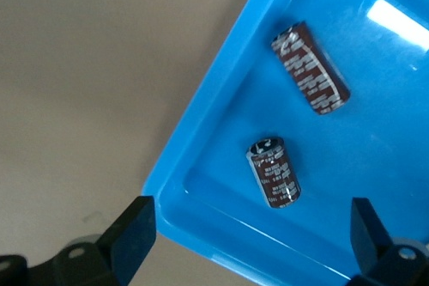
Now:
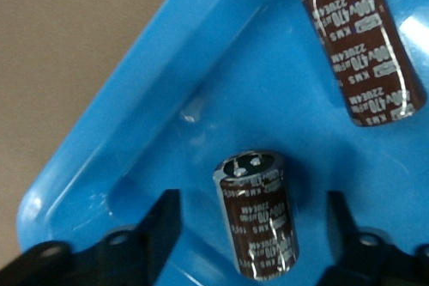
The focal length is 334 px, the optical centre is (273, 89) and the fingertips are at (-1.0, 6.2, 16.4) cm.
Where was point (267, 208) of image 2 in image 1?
[278, 166]
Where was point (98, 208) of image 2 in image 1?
[178, 189]
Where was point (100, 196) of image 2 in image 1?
[178, 182]
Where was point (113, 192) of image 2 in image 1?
[186, 179]
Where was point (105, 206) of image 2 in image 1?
[182, 187]
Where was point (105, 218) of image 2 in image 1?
[183, 194]
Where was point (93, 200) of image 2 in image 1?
[174, 185]
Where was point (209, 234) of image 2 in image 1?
[248, 192]
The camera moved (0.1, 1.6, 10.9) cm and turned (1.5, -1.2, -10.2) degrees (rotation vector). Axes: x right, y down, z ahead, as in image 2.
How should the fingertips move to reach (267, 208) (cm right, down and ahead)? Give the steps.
Match in image 1: (278, 166)
Lens distortion: small
Corrected for the turn = (278, 166) rotated by (-1.5, 1.2, 10.2) degrees = (270, 176)
Disparity in y = 176 - 208 = -32 px
Pixels from centre = 176 - 89 = 87 px
Depth = (focal length · move down - pixels from centre · move ahead) / disparity = (334 · 1.6 - 87 · 10.9) / (-32) = (534.4 - 948.3) / (-32) = -413.9 / (-32) = 12.9 cm
Right of the camera = (x - centre x) · depth / focal length = (267 - 273) · 12.9 / 334 = -0.2 cm
Down from the camera = (y - centre y) · depth / focal length = (208 - 89) · 12.9 / 334 = 4.6 cm
Offset = (right, down, depth) - fingertips = (-0.2, 4.6, 12.9) - (-1.0, 6.2, 16.4) = (0.8, -1.6, -3.5) cm
Between the fingers? no
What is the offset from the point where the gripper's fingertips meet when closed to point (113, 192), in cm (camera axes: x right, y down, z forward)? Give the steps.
Match in image 1: (186, 179)
Lens distortion: small
Corrected for the turn = (186, 179) rotated by (-1.5, 1.2, 10.2) degrees = (178, 172)
Disparity in x = 178 - 113 = 65 px
Pixels from centre = 178 - 273 = -95 px
Depth = (focal length · move right - pixels from centre · move ahead) / disparity = (334 · 0.1 - (-95) · 10.9) / 65 = (33.4 - (-1035.5)) / 65 = 1068.9 / 65 = 16.4 cm
Right of the camera = (x - centre x) · depth / focal length = (113 - 273) · 16.4 / 334 = -7.9 cm
Down from the camera = (y - centre y) · depth / focal length = (192 - 89) · 16.4 / 334 = 5.1 cm
Offset = (right, down, depth) - fingertips = (-7.9, 5.1, 16.4) - (-1.0, 6.2, 16.4) = (-6.9, -1.1, 0.0) cm
Between the fingers? no
